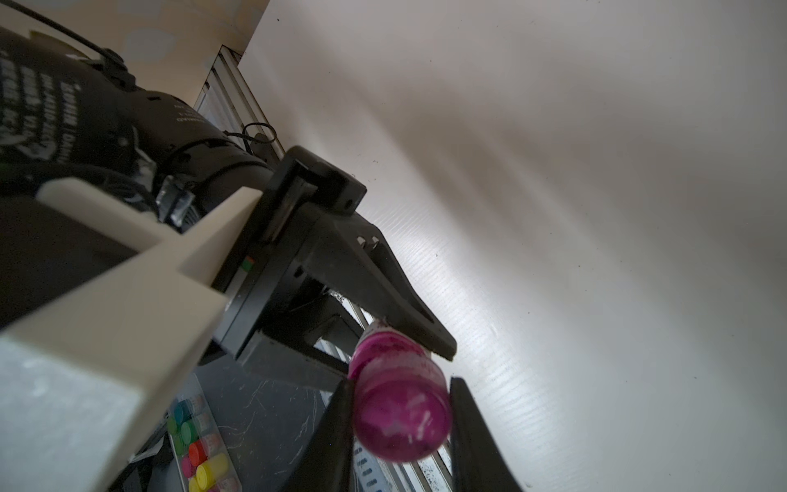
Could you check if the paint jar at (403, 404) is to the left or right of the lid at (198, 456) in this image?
right
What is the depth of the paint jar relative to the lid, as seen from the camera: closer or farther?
closer
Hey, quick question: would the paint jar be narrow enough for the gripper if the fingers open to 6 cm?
yes
